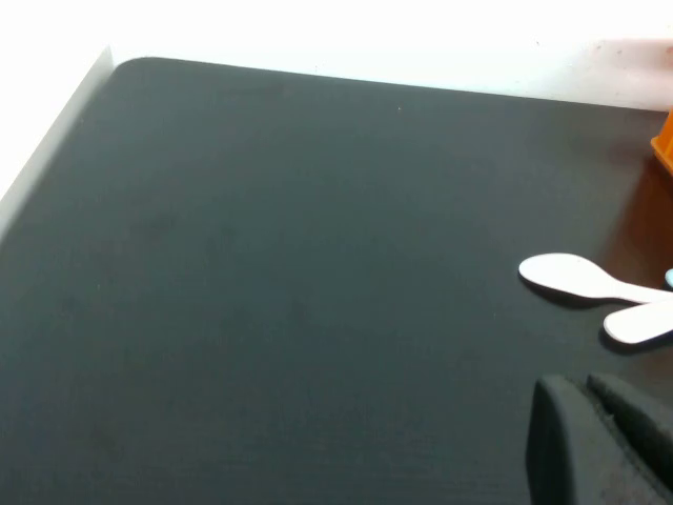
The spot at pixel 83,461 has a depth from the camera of 276 mm.
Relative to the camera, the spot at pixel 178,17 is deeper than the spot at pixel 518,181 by 78 mm.
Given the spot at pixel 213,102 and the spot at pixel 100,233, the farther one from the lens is the spot at pixel 213,102.
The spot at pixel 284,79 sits 550 mm from the camera.
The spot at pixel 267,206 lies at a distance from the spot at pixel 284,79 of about 181 mm.
